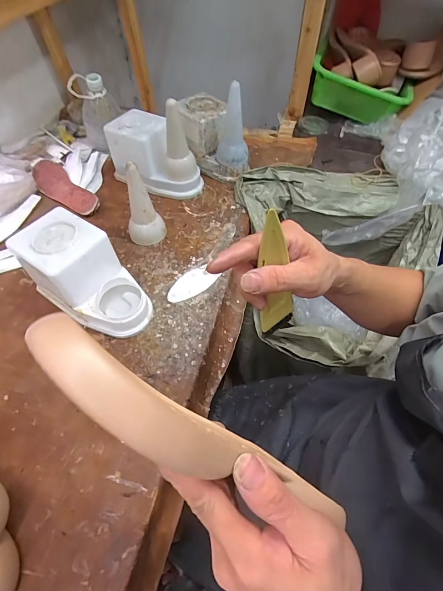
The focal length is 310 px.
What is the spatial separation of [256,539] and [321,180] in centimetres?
66.6

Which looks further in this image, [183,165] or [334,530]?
[183,165]

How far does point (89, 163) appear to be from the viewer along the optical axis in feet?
2.44

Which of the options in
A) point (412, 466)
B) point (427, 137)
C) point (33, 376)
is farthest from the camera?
point (427, 137)

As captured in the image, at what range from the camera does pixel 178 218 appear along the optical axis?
2.077 ft

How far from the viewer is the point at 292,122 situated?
2.704 feet

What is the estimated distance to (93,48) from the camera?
0.96m

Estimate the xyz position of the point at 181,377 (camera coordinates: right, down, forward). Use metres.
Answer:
(-0.056, 0.117, 0.442)

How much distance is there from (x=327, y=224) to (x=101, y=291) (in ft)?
1.64

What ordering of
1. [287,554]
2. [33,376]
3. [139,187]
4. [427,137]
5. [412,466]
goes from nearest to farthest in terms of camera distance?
1. [287,554]
2. [412,466]
3. [33,376]
4. [139,187]
5. [427,137]

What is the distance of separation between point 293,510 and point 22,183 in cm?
74.6

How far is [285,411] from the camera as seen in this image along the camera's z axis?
1.686ft

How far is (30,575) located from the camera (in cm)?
32.0

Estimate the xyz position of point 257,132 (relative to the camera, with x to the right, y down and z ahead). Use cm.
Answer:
(9.3, -42.3, 80.7)

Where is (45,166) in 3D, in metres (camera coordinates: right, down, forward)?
(-0.395, -0.289, 0.697)

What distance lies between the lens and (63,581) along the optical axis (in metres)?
0.32

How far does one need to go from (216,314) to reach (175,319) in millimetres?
67

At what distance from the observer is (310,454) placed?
0.42 metres

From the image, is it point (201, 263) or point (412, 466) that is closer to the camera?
point (412, 466)

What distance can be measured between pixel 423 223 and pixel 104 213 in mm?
645

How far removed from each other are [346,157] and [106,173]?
563 mm

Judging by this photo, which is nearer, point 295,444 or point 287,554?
point 287,554

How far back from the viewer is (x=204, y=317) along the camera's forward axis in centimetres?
49.8
